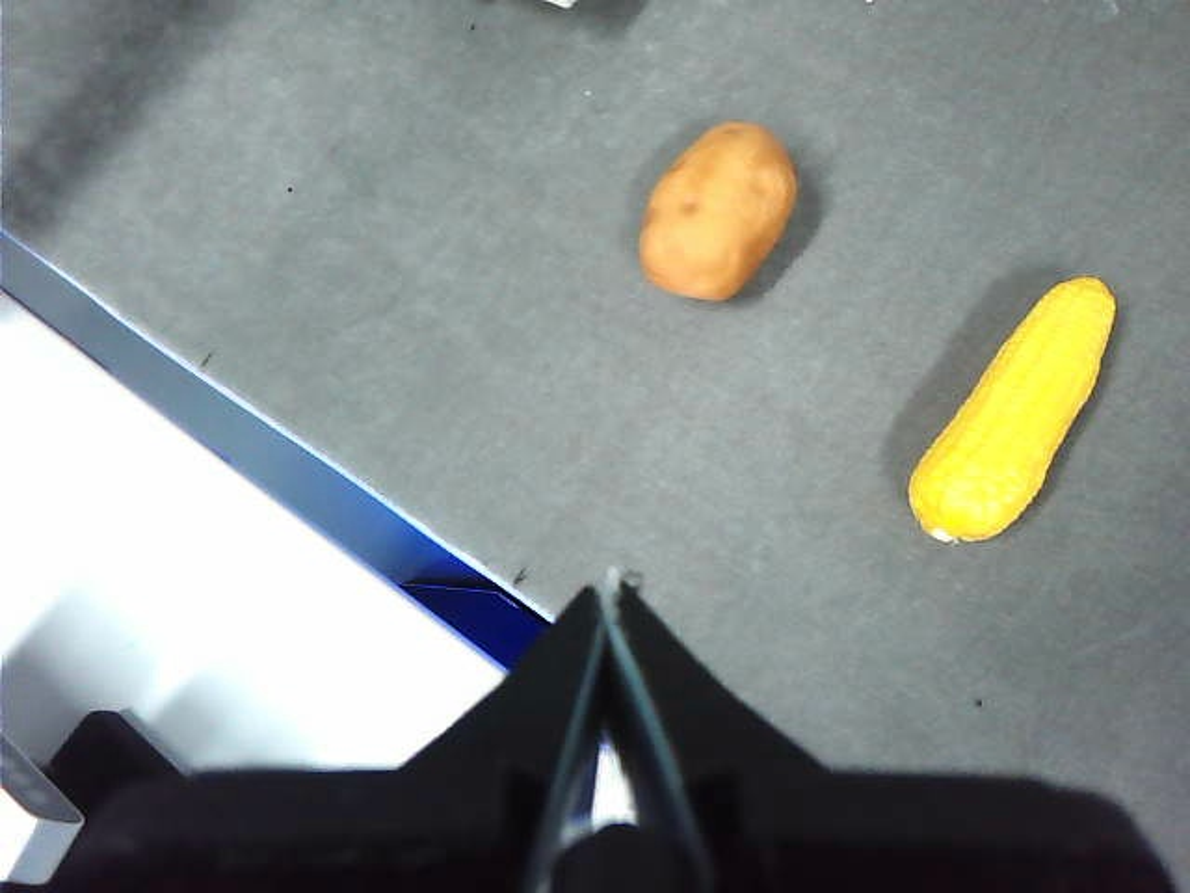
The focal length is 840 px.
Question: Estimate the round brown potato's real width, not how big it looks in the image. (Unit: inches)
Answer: 2.5

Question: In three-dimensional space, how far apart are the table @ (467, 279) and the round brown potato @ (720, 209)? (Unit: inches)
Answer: 5.8

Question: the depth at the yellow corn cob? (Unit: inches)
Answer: 13.5

